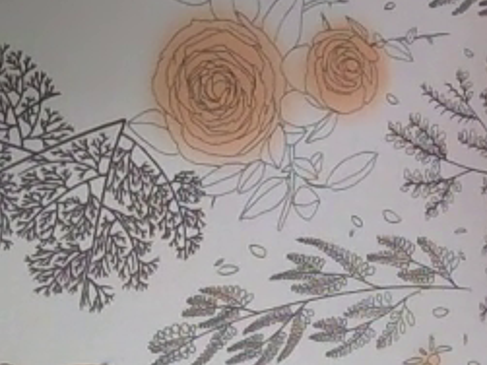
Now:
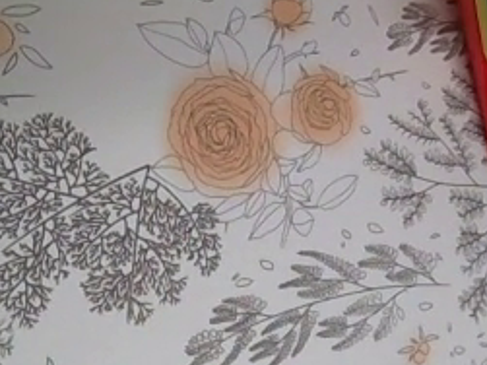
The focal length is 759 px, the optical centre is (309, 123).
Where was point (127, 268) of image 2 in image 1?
[85, 243]
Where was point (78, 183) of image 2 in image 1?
[34, 134]
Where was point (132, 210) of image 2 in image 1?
[99, 173]
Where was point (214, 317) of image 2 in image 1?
[188, 309]
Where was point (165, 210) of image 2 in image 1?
[140, 176]
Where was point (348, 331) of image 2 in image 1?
[347, 335]
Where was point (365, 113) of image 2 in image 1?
[394, 80]
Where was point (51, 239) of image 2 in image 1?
out of view
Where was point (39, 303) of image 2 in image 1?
out of view
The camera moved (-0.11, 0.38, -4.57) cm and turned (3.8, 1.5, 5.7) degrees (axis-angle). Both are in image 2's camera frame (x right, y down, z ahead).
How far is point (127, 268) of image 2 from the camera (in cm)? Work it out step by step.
Same point in image 1: (85, 243)
Lens distortion: small
Corrected for the turn = (85, 243) rotated by (-3.8, -1.5, -5.7) degrees = (76, 320)
Disparity in y = 320 - 268 = 52 px
Pixels from centre = 320 - 123 = 197 px
Depth = (focal length * move down - pixels from centre * move ahead) / disparity = (759 * 0.38 - 197 * (-4.57)) / 52 = (288.42 - (-900.29)) / 52 = 1188.71 / 52 = 22.9 cm
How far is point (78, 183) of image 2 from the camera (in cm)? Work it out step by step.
Same point in image 1: (34, 134)
Lens distortion: small
Corrected for the turn = (34, 134) rotated by (-3.8, -1.5, -5.7) degrees = (15, 213)
Disparity in x = 15 - 78 = -63 px
Pixels from centre = 15 - 309 = -294 px
Depth = (focal length * move right - pixels from centre * move ahead) / disparity = (759 * (-0.11) - (-294) * (-4.57)) / (-63) = (-83.49 - 1343.58) / (-63) = -1427.07 / (-63) = 22.7 cm
